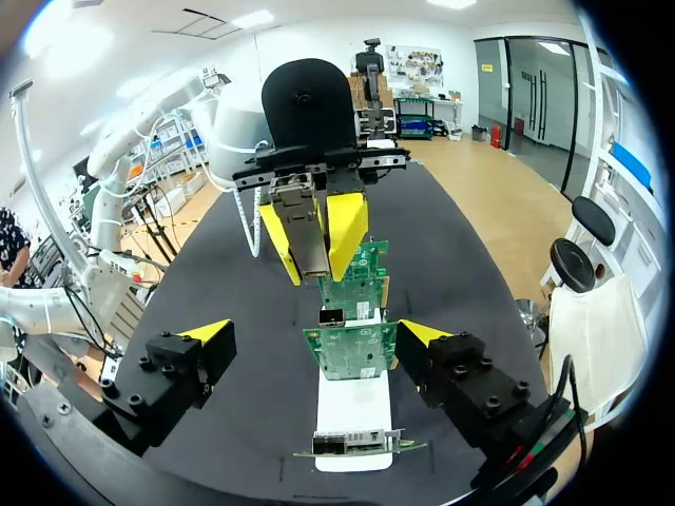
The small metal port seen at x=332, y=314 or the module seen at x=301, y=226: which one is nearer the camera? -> the module
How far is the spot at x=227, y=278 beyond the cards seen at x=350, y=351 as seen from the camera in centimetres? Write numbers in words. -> twenty-three centimetres
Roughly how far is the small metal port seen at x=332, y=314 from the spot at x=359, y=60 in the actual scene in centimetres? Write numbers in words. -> two hundred forty-seven centimetres
